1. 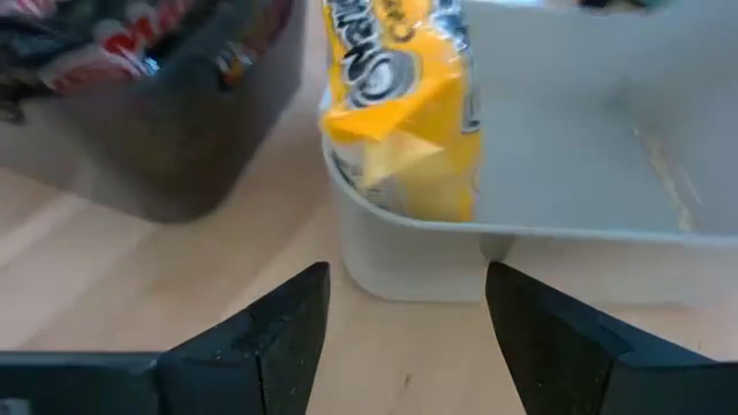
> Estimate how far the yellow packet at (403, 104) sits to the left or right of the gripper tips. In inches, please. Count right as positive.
-0.1
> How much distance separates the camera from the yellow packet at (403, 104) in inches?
3.6
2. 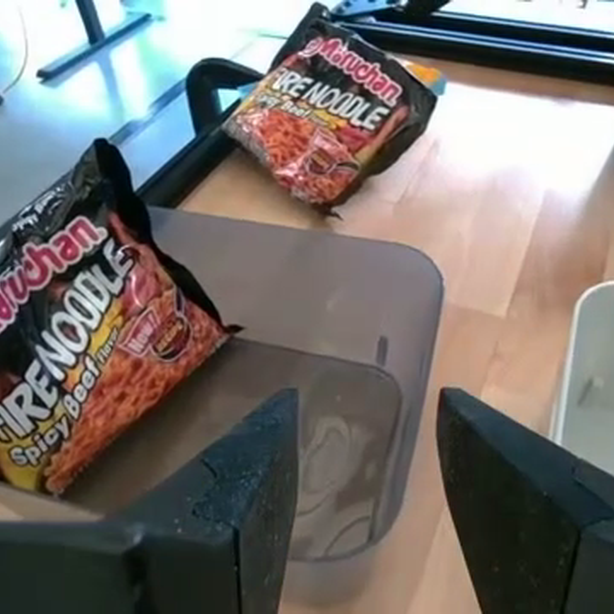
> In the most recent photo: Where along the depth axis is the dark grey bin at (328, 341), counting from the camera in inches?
11.8
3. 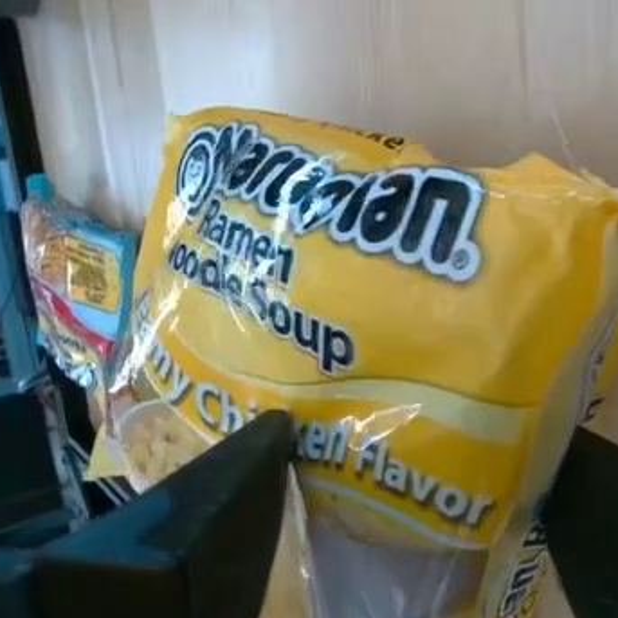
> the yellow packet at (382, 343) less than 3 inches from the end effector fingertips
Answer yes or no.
Yes.
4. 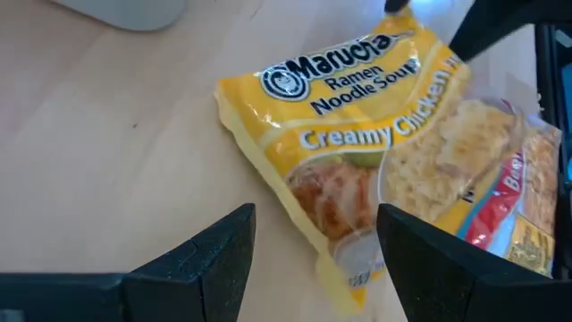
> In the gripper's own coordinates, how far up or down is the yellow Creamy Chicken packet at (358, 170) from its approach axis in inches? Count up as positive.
0.3
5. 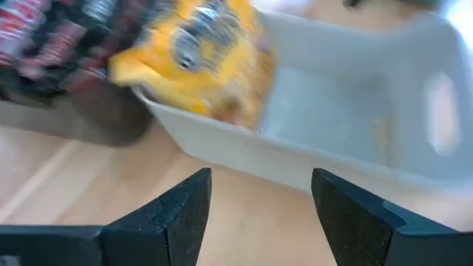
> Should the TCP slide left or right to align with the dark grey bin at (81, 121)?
left
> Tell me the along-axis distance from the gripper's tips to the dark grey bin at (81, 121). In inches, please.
2.8
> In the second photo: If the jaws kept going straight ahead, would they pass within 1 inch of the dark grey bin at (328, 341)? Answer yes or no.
No.
